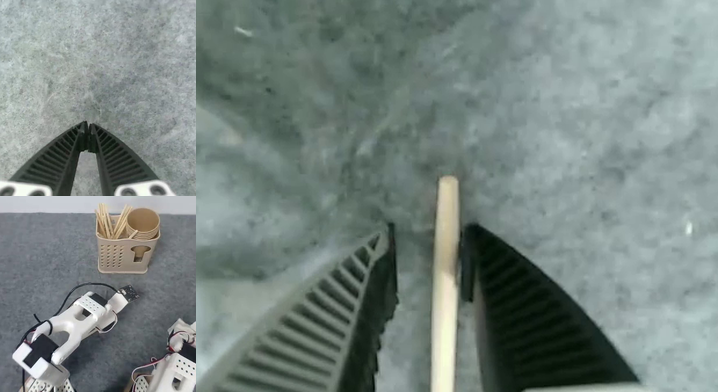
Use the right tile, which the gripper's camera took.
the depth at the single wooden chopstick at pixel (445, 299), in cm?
about 12.0 cm
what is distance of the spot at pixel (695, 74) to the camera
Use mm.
about 95 mm
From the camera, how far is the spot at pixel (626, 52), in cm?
about 9.4 cm
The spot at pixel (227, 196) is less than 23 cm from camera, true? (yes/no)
yes
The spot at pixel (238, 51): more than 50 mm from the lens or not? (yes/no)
yes
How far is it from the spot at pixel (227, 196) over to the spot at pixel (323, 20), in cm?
about 4.3 cm
